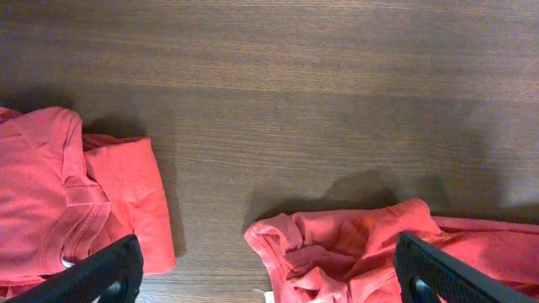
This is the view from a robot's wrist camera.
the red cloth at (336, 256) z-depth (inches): 12.6
